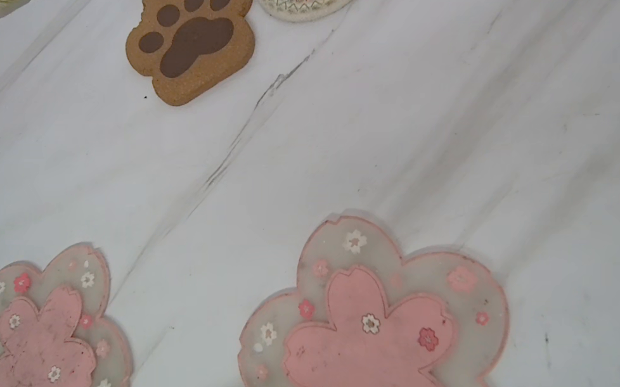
**The spot at pixel x=295, y=83 is further than the spot at pixel x=269, y=346 by how much? A rough figure will do. Write numbers in words.**
five centimetres

**Farther one, the spot at pixel x=584, y=334 or the spot at pixel x=135, y=342?**
the spot at pixel x=135, y=342

**10 centimetres: is the spot at pixel x=390, y=109 farther than that from the camera? Yes or no?**
yes

**How far does the spot at pixel x=191, y=247 lie from the point of view of this shot? A rough figure will do. Write numbers in words.**
twenty-nine centimetres

**What's the depth to the spot at pixel x=499, y=181? A rough figure will do. Write numbers in words.**
twenty-five centimetres

